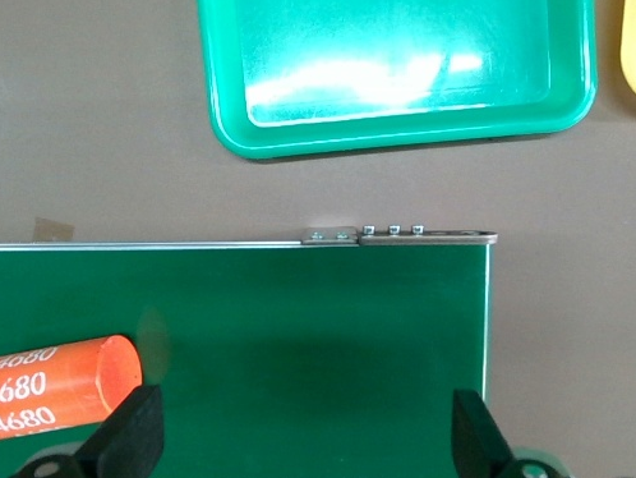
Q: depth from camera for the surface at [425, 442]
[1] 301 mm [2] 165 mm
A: 1
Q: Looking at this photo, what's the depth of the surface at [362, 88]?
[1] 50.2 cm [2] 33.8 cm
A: 2
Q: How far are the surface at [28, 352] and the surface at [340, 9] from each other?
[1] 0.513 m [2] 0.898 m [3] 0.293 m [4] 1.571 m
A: 3
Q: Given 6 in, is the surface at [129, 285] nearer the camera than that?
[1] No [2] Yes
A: 1
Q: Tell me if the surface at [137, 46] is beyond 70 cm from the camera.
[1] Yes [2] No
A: 2
